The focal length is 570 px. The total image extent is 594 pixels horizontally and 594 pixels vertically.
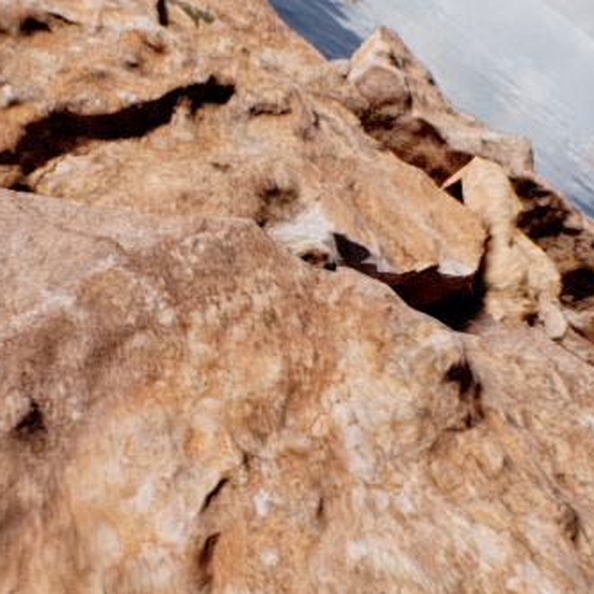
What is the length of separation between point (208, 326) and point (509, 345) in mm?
31631

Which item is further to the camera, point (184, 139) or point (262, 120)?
point (262, 120)

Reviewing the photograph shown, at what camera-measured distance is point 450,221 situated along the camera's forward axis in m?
46.7

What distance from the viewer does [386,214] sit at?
4203cm

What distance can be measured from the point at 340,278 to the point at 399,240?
39.0 ft

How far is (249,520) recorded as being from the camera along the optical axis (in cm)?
1788

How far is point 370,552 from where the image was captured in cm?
1938

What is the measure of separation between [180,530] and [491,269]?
1596 inches

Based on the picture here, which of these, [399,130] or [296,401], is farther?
[399,130]

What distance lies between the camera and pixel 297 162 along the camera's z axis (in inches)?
1309

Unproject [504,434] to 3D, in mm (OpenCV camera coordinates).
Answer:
(10418, 6994, 29319)

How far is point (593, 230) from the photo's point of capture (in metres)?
65.6

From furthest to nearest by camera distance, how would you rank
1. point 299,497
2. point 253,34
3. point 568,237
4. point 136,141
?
point 568,237 → point 253,34 → point 136,141 → point 299,497

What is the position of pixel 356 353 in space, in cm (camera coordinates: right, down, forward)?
(267, 257, 2605)

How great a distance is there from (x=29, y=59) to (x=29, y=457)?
23131 mm

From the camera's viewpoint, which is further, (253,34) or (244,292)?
(253,34)

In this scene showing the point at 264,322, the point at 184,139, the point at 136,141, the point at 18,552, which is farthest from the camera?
the point at 184,139

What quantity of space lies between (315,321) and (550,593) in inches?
543

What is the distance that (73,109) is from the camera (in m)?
28.0

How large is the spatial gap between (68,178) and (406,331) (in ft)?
58.3

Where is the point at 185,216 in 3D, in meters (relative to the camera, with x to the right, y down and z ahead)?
(-5.30, -3.82, 26.79)

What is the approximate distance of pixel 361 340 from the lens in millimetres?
26666

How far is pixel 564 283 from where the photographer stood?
66.4 m
